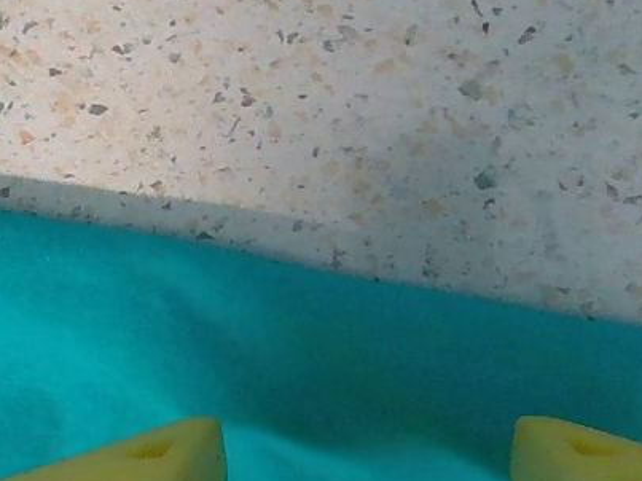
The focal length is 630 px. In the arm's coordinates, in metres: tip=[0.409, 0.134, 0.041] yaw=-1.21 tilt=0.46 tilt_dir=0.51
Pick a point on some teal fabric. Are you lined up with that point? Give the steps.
Teal fabric: at (16, 344)
Spot straight below the gripper: (374, 404)
Gap right in the picture: about -0.070 m
Gap up in the picture: about 0.009 m
Picture right, in the arm's axes = (cos(yaw), sin(yaw)) = (cos(-1.21), sin(-1.21)) = (0.353, -0.936)
Picture up, in the arm's axes = (-sin(yaw), cos(yaw)) = (0.936, 0.353)
Move = gap right * picture right + gap up * picture up = -0.070 * (0.353, -0.936) + 0.009 * (0.936, 0.353) = (-0.016, 0.069) m
Target = tip + move = (0.409, 0.134) + (-0.016, 0.069) = (0.393, 0.203) m
Distance to move = sqrt((-0.016)^2 + 0.069^2) = 0.071 m
Lined up (within 0.02 m)? 0.071 >= 0.02, so no
